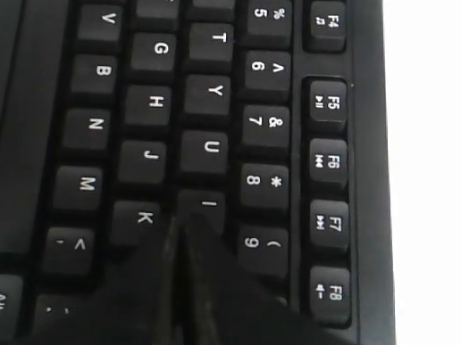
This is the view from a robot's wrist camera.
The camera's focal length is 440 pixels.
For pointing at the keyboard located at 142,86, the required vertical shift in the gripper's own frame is up.
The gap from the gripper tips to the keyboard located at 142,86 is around 6.0 centimeters.
